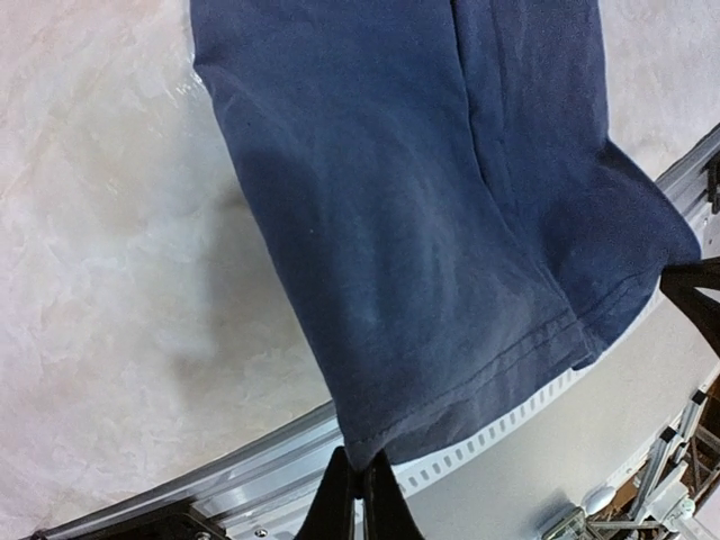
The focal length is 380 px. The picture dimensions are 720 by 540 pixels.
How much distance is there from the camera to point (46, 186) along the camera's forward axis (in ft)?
0.454

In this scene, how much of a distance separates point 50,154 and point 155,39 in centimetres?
7.3

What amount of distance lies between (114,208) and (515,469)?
0.400 metres

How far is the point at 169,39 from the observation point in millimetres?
138

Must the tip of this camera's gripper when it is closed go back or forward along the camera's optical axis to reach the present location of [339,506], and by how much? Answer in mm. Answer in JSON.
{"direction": "back", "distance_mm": 28}

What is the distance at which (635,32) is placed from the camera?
212 millimetres

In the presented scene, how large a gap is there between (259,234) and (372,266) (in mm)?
57

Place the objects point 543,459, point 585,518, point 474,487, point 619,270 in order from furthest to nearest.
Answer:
1. point 585,518
2. point 543,459
3. point 474,487
4. point 619,270

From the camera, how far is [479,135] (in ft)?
0.641

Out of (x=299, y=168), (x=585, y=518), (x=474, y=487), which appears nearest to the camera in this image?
(x=299, y=168)

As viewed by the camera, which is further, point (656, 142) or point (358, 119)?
point (656, 142)

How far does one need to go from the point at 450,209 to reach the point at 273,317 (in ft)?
0.357

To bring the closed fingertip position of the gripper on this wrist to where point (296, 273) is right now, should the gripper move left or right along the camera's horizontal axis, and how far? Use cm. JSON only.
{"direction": "left", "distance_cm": 2.7}

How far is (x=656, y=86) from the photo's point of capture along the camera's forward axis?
23.6cm

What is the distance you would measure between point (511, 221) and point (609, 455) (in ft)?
1.474

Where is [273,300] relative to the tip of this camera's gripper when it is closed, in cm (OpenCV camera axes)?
(-4.3, -3.4, 10.1)

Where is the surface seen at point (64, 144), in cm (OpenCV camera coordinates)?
(-13.6, -5.6, 13.6)

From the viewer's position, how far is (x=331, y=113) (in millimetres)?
164

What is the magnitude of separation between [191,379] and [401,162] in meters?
0.161

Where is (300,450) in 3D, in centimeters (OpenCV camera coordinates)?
(-3.8, 12.4, 23.2)

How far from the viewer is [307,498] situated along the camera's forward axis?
9.84 inches

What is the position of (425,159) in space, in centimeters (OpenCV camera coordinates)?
(3.4, -5.3, 18.5)

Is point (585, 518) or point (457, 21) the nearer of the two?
point (457, 21)

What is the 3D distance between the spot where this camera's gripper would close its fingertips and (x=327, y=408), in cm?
14.1

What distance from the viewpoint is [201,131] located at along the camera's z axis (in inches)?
6.18

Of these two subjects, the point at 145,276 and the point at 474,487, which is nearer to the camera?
the point at 145,276

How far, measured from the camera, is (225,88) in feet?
0.483
